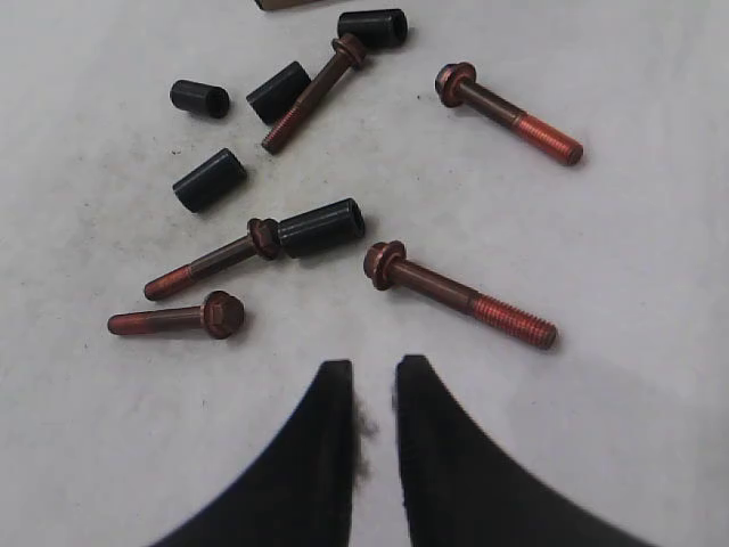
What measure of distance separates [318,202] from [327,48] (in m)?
0.107

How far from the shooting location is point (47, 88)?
42.3cm

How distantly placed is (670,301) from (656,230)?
0.085ft

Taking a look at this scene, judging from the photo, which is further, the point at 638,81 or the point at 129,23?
the point at 129,23

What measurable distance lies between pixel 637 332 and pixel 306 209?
144mm

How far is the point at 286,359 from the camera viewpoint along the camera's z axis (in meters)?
0.218

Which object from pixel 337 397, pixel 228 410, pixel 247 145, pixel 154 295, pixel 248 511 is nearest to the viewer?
pixel 248 511

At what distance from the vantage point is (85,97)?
0.392m

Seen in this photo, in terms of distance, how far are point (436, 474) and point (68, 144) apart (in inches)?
14.47

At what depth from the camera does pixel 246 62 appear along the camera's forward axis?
0.336 metres

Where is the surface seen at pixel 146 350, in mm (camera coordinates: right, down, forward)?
(-97, 44, 249)

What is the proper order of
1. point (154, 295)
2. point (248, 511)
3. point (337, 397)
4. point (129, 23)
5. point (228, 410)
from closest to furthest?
point (248, 511), point (337, 397), point (228, 410), point (154, 295), point (129, 23)

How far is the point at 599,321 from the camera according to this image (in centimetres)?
18.1

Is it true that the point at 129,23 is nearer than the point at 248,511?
No

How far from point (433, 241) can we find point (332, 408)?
0.420ft

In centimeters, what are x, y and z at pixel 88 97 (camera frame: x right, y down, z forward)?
(-19.3, -10.5, 39.1)

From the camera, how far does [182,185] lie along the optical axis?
271 millimetres

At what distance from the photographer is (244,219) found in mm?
268

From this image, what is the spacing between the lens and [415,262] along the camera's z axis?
0.712ft

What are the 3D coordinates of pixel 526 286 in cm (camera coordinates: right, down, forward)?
(5.6, 1.3, 19.6)

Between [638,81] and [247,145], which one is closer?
[638,81]

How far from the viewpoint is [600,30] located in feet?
0.800

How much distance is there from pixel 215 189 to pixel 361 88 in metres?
0.089
